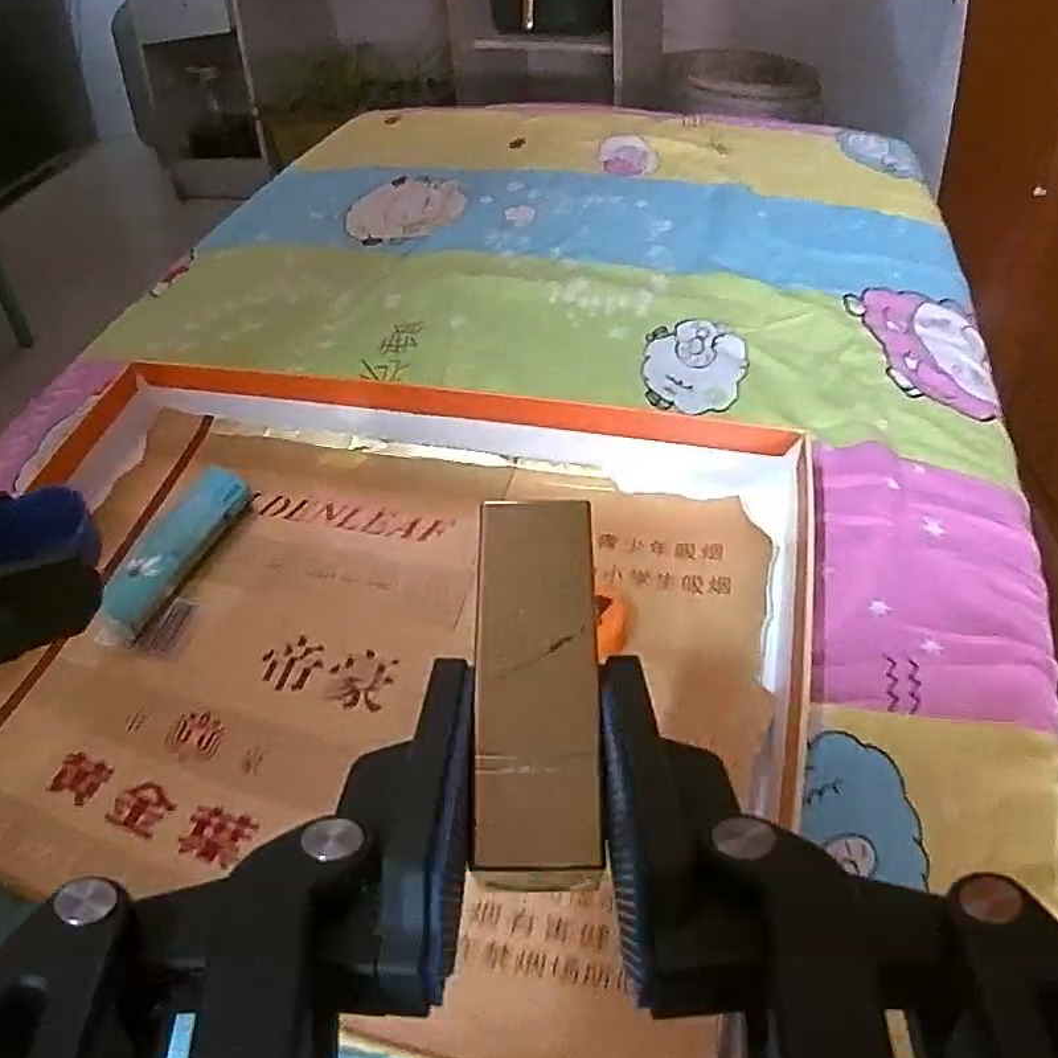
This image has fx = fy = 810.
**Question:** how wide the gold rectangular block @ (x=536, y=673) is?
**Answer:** 18 millimetres

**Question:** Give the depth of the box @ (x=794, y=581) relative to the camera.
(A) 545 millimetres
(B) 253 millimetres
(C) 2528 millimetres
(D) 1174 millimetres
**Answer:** (B) 253 millimetres

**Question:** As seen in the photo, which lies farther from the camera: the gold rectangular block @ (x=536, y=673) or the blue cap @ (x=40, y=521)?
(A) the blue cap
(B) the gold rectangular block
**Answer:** (A) the blue cap

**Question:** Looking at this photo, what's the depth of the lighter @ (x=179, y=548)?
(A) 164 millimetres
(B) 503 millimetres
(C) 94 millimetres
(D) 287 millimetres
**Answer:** (D) 287 millimetres

